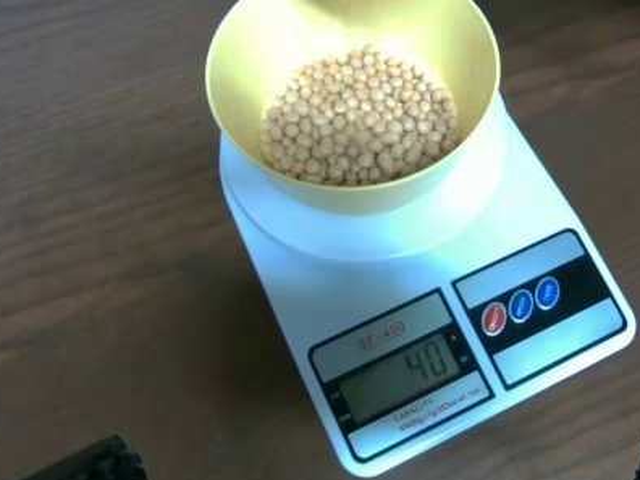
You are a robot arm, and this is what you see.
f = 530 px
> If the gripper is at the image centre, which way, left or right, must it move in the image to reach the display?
right
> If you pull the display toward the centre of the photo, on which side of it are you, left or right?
left
